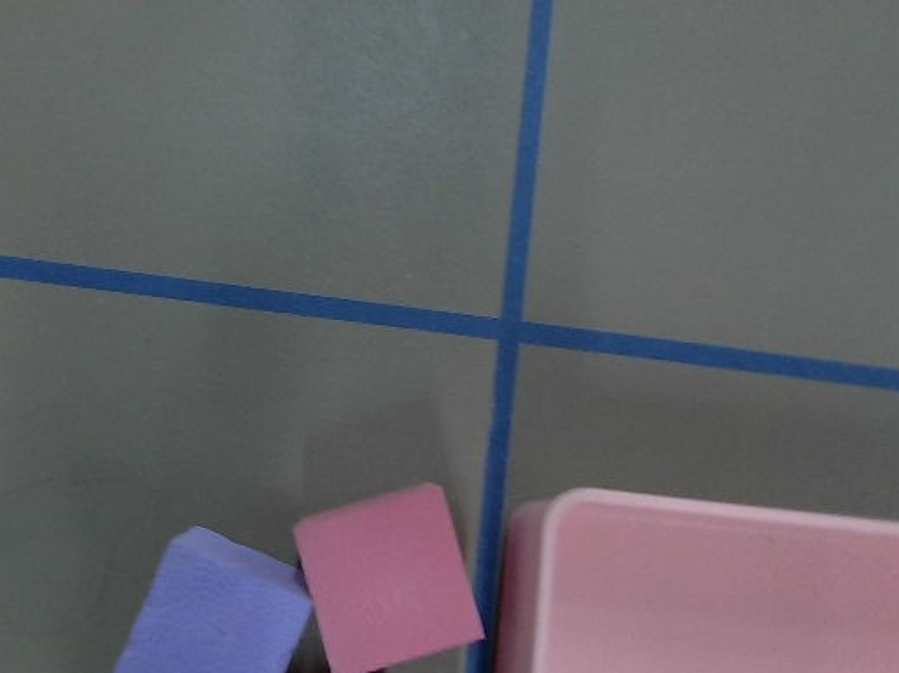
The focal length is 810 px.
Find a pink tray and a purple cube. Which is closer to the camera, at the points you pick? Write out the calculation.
Pink tray: at (716, 668), depth ≈ 36.1 cm
Purple cube: at (223, 619), depth ≈ 29.7 cm
Comparison: 29.7 < 36.1
Closer to the camera: purple cube
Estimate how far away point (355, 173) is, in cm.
36.8
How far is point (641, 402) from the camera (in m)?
0.367
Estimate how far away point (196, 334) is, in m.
0.362
